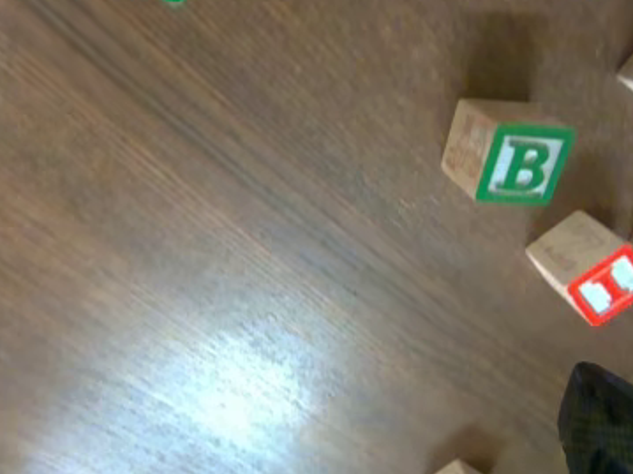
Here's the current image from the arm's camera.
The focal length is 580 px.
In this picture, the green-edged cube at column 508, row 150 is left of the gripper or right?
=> right
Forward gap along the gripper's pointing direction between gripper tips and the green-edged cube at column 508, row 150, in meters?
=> about 0.116 m
